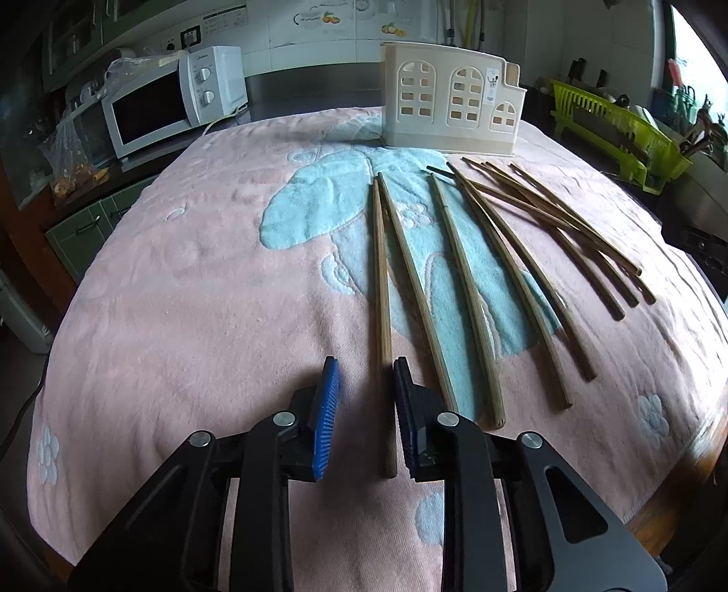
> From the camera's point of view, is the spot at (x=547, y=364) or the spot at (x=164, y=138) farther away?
The spot at (x=164, y=138).
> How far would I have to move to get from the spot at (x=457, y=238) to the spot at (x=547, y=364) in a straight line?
10.7 cm.
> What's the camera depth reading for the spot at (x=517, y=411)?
11.3 cm.
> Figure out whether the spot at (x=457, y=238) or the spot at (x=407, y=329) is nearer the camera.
The spot at (x=407, y=329).
